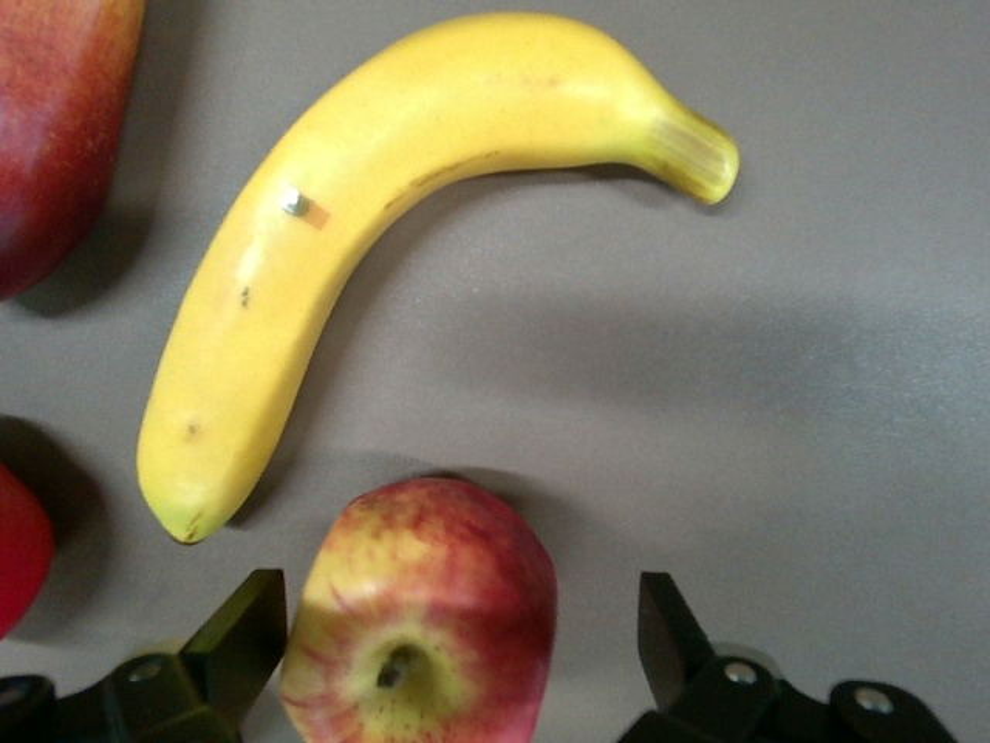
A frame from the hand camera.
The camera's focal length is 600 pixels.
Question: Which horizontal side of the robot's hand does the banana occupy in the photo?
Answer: Left.

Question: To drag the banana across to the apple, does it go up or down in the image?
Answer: Down.

